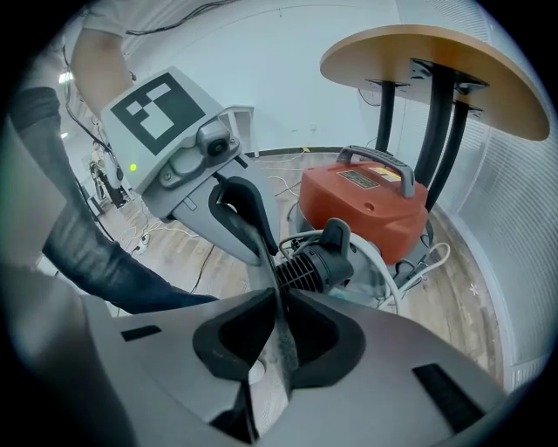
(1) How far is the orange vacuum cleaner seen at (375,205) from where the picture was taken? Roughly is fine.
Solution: Approx. 0.13 meters.
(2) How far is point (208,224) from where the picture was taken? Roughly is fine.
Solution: Approx. 0.10 meters.
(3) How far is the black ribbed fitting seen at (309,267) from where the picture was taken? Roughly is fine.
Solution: Approx. 0.14 meters.
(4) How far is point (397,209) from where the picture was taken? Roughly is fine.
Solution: Approx. 0.13 meters.
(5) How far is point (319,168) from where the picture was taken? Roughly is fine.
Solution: Approx. 0.21 meters.
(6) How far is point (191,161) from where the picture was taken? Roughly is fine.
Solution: Approx. 0.09 meters.
